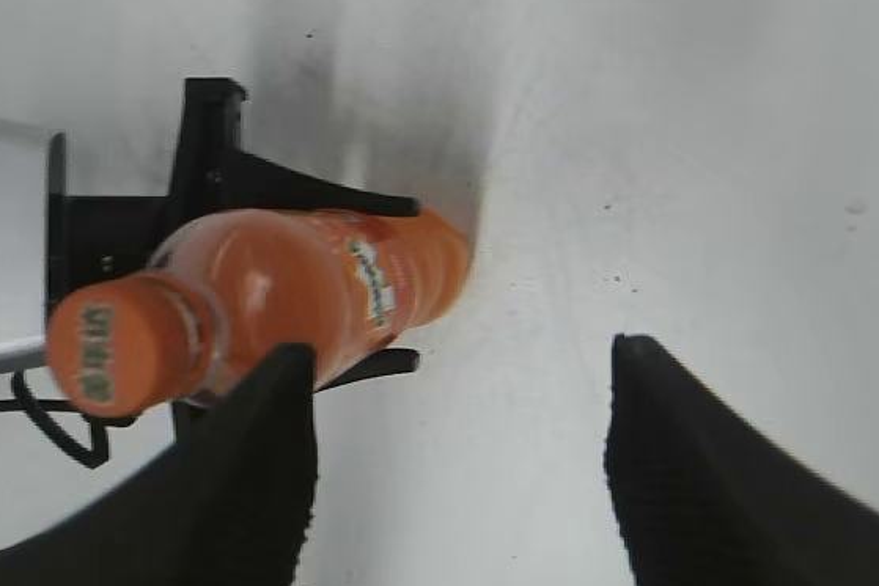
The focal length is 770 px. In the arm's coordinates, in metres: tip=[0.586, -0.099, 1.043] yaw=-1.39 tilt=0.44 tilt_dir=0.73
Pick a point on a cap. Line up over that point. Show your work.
Cap: at (129, 344)
Spot straight below the gripper: (580, 263)
Offset right in the picture ≈ -0.078 m
Offset up in the picture ≈ 0.000 m
Picture right, in the arm's axes = (cos(yaw), sin(yaw)) = (cos(-1.39), sin(-1.39)) = (0.180, -0.984)
Picture up, in the arm's axes = (-sin(yaw), cos(yaw)) = (0.984, 0.180)
Move = offset right × picture right + offset up × picture up = -0.078 × (0.180, -0.984) + 0.000 × (0.984, 0.180) = (-0.014, 0.077) m
New position = tip + move = (0.586, -0.099) + (-0.014, 0.077) = (0.572, -0.022) m
Distance to move = √((-0.014)² + 0.077²) = 0.078 m
Lined up before the move (within 0.02 m)? 0.078 ≥ 0.02, so no
